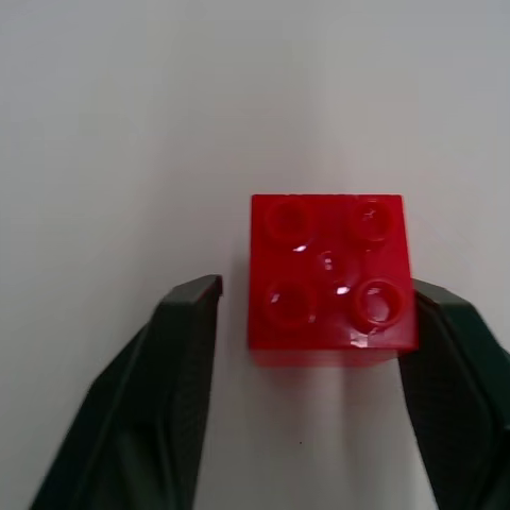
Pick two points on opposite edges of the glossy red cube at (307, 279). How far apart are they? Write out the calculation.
Actual size ≈ 3.1 cm
Edges: (249, 279), (411, 279)
Apparent size = 411 - 249 = 162 px
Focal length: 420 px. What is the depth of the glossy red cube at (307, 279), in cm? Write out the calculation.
Depth = focal length × actual size / apparent size = 420 × 3.1 / 162 = 8.0 cm
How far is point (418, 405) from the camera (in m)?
0.082
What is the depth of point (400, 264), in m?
0.081
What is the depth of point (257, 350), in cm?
7.7
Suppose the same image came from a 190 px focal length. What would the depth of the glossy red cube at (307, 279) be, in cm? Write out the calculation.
Depth = focal length × actual size / apparent size = 190 × 3.1 / 162 = 3.6 cm
